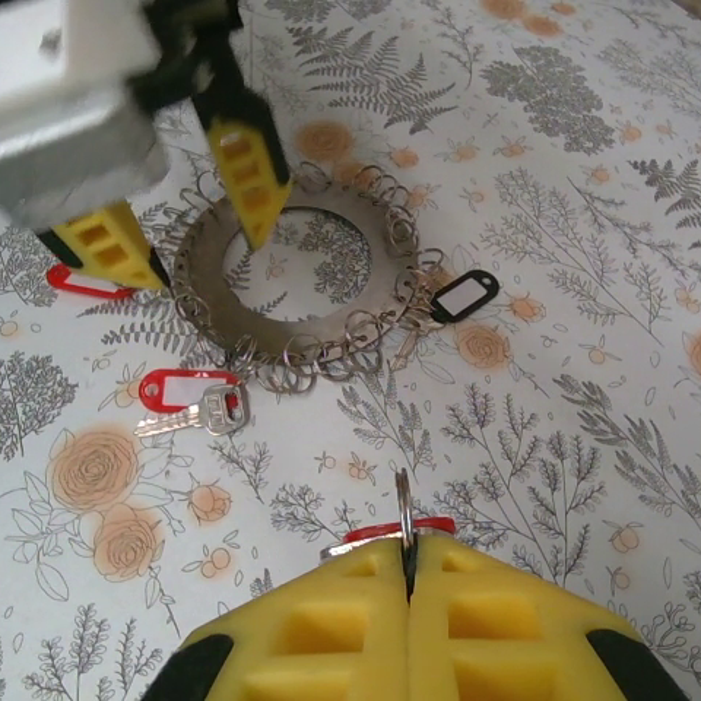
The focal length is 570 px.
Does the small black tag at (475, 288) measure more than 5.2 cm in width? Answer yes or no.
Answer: no
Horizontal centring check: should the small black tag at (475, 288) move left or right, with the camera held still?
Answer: left
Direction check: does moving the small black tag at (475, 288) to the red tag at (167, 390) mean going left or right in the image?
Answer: left
